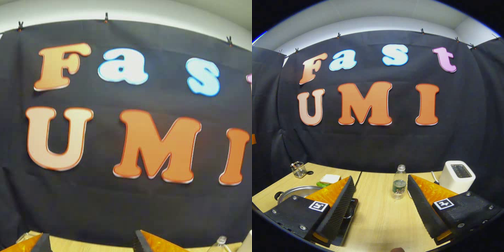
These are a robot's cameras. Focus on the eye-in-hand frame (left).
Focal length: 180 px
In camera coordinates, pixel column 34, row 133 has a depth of 64 cm.
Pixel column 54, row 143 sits 64 cm from the camera.
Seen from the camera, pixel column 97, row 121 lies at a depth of 65 cm.
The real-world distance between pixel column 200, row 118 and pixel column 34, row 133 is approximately 66 cm.
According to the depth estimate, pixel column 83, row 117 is 64 cm from the camera.
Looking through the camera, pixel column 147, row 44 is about 71 cm away.
